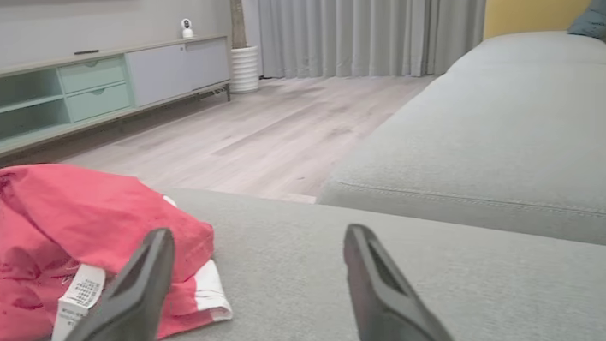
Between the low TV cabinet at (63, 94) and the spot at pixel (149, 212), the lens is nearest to the spot at pixel (149, 212).
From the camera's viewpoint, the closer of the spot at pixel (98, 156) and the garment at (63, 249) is the garment at (63, 249).
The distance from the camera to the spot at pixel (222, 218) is 48.1 cm.
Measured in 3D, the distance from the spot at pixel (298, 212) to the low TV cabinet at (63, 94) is 207.9 cm.
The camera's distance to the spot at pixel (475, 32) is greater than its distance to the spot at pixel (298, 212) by 303.4 cm.
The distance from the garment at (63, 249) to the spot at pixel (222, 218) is 19.8 cm.
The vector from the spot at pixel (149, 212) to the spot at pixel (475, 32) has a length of 366.7 cm.
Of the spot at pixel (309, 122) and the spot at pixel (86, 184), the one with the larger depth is the spot at pixel (309, 122).
